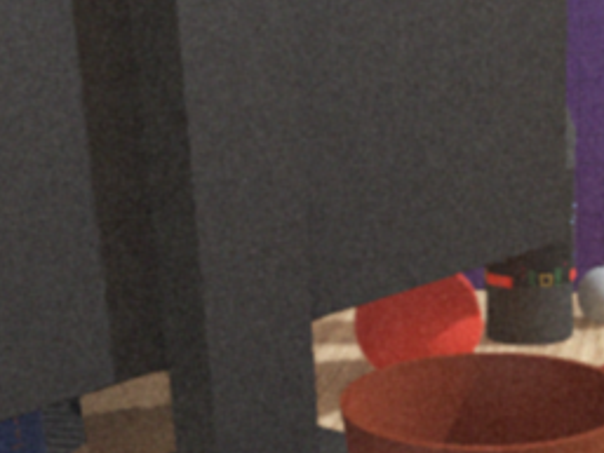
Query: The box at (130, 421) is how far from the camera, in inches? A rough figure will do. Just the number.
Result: 22
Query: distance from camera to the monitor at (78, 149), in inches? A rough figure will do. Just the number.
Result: 16
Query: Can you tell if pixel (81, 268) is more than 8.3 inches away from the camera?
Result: Yep
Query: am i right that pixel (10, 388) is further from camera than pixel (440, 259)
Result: Nope
